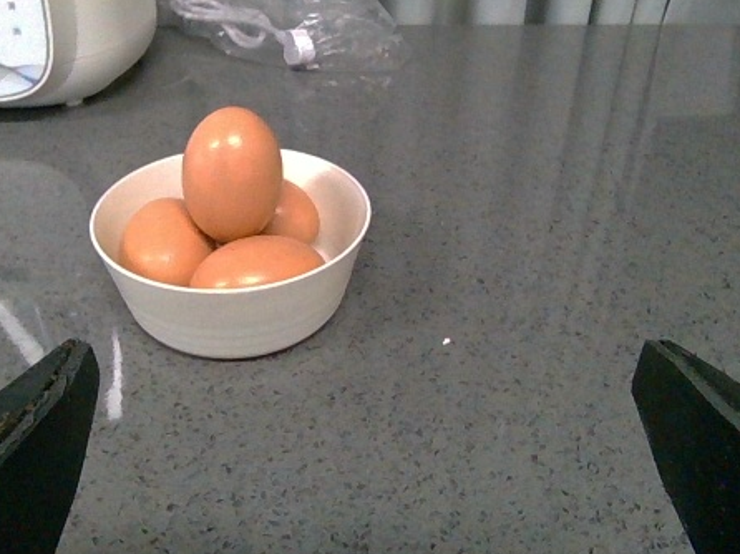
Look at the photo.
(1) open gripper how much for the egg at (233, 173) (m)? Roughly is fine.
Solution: 0.04 metres.
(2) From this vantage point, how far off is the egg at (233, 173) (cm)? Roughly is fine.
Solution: 26 centimetres.
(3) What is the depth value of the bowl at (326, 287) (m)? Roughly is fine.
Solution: 0.26 metres.
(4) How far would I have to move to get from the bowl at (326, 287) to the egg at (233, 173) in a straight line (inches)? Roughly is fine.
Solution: 2 inches.
